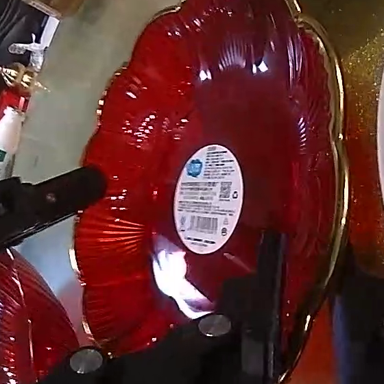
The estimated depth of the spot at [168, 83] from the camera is 0.191 m.
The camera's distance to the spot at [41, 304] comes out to 0.217 m.
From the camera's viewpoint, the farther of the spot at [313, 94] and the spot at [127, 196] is the spot at [127, 196].
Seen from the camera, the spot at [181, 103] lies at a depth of 0.189 m.
